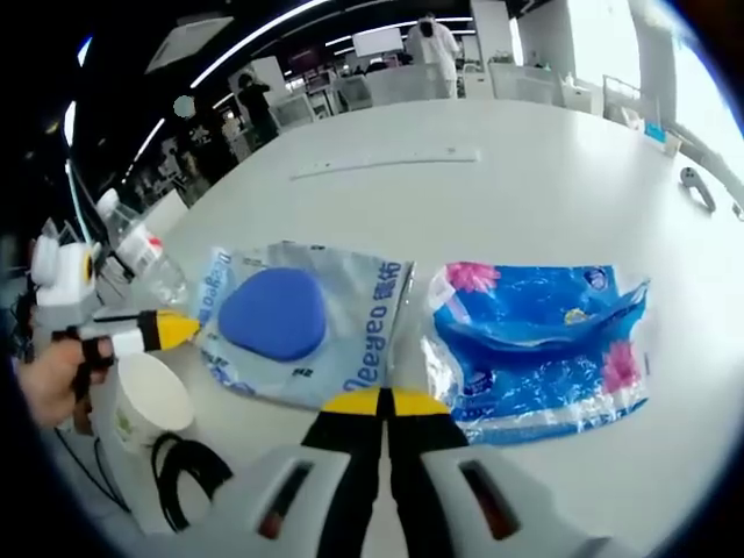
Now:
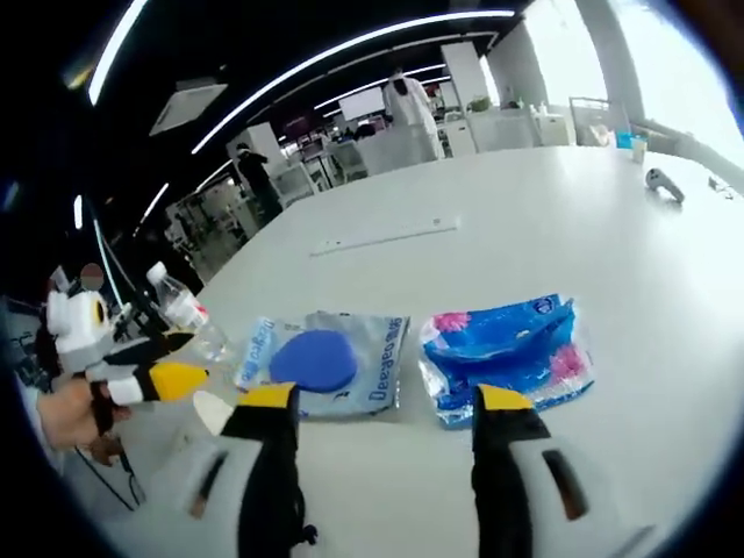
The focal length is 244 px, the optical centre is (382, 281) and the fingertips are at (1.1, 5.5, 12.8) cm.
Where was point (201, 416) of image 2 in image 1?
[125, 388]
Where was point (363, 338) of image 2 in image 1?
[339, 286]
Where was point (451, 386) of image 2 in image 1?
[466, 382]
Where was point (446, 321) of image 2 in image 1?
[466, 274]
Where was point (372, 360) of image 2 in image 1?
[350, 325]
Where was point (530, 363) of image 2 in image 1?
[577, 360]
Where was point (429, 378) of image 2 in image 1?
[436, 368]
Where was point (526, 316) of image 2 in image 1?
[575, 289]
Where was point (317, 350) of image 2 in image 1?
[280, 297]
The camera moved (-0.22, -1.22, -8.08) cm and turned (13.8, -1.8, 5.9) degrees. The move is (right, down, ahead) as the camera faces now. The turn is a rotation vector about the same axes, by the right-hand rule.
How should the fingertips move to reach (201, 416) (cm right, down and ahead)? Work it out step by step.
Same point in image 1: (125, 388)
Lens distortion: too large to triangulate
Depth ≈ 14.6 cm
Right of the camera ≈ -15.9 cm
Down from the camera ≈ 11.9 cm
Offset = (right, down, depth) - fingertips = (-15.9, 11.9, 14.6) - (1.1, 5.5, 12.8) = (-17.0, 6.4, 1.8) cm
Between the fingers? no
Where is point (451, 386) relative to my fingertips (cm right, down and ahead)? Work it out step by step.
Same point in image 1: (466, 382)
Lens distortion: small
With the camera's turn undone = (466, 382) rotated by (-13.8, 1.8, -5.9) degrees = (502, 450)
Parallax in y = 450 - 386 = 64 px
Pixels from centre = 450 - 281 = 169 px
Depth = (focal length · move down - pixels from centre · move ahead) / parallax = (244 · (-1.22) - 169 · (-8.08)) / 64 = (-297.68 - (-1365.52)) / 64 = 1067.84 / 64 = 16.7 cm
Right of the camera ≈ 5.2 cm
Down from the camera ≈ 7.9 cm
Offset = (right, down, depth) - fingertips = (5.2, 7.9, 16.7) - (1.1, 5.5, 12.8) = (4.1, 2.4, 3.9) cm
Between the fingers? no
